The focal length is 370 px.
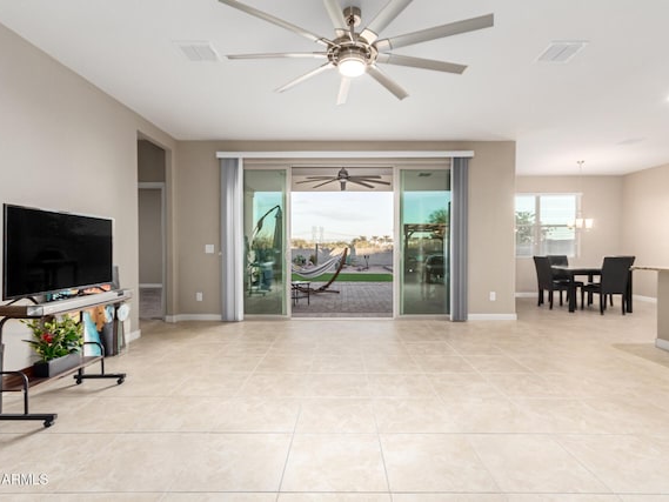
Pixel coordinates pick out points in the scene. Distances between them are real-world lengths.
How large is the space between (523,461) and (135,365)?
121 inches

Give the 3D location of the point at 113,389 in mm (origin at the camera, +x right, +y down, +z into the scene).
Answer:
(-1613, 1013, 2714)

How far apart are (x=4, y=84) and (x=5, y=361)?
189 centimetres

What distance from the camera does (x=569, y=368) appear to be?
3085 millimetres

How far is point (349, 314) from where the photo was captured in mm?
5614

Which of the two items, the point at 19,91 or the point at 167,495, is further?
the point at 19,91

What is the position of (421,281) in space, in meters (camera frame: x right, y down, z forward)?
(1.25, 0.43, 5.22)

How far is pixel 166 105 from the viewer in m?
3.89

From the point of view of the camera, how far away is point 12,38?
2.58m

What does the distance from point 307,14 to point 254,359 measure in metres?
2.79

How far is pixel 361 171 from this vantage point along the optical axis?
836cm

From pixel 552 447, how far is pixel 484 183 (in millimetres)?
3848

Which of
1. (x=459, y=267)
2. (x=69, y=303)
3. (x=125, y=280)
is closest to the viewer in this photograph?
(x=69, y=303)

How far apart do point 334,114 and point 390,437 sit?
3334mm

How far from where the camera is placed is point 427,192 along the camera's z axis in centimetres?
520

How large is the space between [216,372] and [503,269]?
155 inches

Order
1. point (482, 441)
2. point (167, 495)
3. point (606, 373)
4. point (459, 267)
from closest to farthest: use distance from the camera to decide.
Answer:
point (167, 495)
point (482, 441)
point (606, 373)
point (459, 267)

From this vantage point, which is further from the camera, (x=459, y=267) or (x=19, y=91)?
(x=459, y=267)

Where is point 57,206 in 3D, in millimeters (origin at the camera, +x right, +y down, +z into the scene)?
(-2222, -359, 2987)

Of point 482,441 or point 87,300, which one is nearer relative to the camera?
point 482,441

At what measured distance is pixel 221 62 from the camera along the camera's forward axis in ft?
9.90

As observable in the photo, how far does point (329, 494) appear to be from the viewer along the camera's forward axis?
5.07 feet

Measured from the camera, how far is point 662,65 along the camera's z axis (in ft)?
9.64
